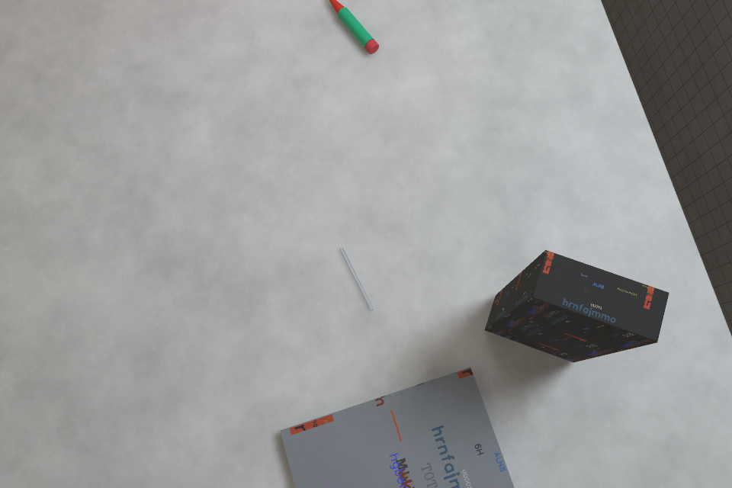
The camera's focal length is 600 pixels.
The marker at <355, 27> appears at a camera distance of 0.704 m.
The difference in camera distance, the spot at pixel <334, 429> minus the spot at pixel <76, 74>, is -0.121 m.
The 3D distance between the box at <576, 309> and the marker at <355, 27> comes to 0.435 m.
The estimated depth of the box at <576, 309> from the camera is 0.441 m.
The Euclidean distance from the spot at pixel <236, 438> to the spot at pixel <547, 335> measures 0.317 m.
